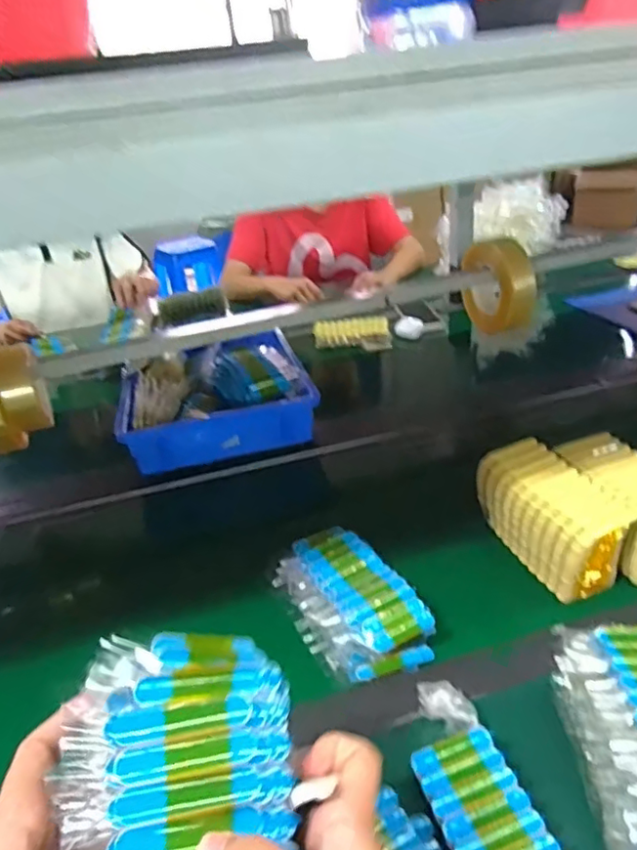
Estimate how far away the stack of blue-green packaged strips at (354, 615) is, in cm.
59.8
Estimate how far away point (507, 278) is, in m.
0.963
